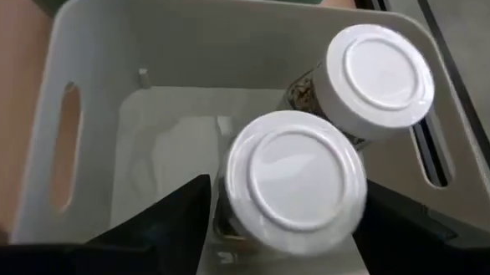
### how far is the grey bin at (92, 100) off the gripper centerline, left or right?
Left: 95mm

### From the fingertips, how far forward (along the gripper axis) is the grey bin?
46mm

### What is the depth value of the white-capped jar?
80mm

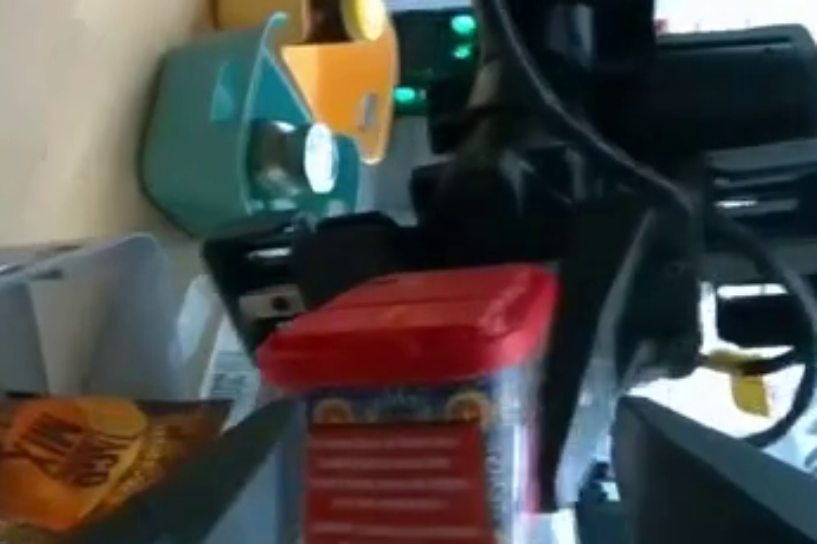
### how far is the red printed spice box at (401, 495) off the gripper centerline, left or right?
Left: 8mm

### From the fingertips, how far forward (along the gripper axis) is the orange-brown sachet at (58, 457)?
193mm

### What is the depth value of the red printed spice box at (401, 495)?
123mm

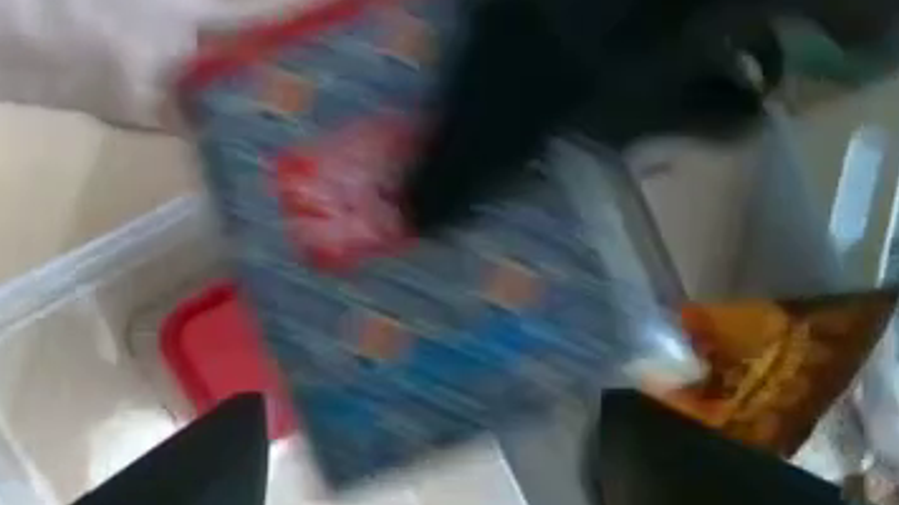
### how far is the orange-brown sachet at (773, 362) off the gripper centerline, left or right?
Right: 137mm

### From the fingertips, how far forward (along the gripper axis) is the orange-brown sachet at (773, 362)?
164mm

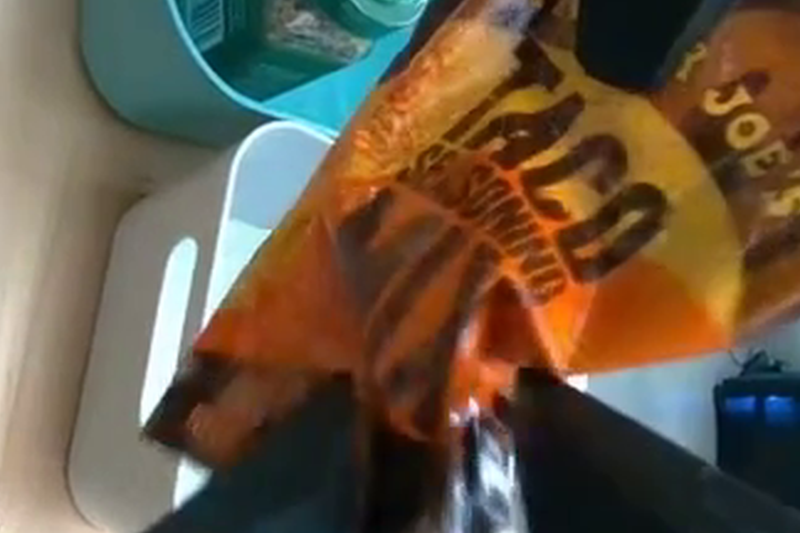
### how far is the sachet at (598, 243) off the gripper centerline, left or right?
Right: 23mm

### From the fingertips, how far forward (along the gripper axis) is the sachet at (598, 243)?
6mm

